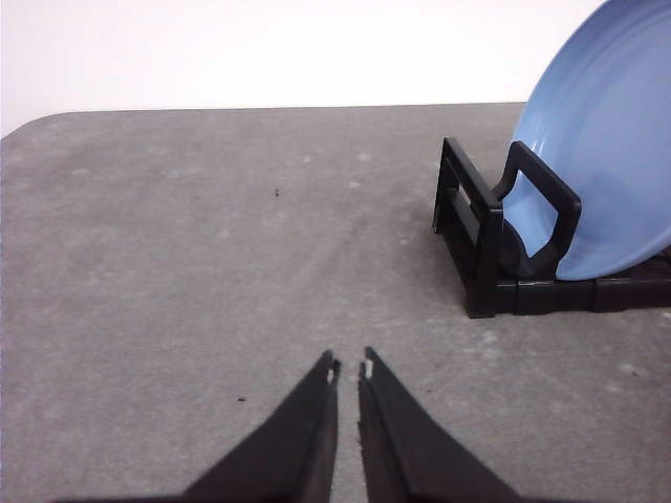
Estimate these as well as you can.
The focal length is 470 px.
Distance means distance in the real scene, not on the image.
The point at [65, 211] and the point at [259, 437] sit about 43.7 centimetres from each other.
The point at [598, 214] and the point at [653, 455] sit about 15.8 centimetres from each other.
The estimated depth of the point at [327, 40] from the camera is 66.6 centimetres.
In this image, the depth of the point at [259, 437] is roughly 8.3 centimetres.
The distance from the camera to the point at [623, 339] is 29.5 centimetres.
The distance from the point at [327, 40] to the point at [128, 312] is 49.7 centimetres.
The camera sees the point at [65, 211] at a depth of 43.9 centimetres.
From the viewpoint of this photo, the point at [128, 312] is 31.8 centimetres away.
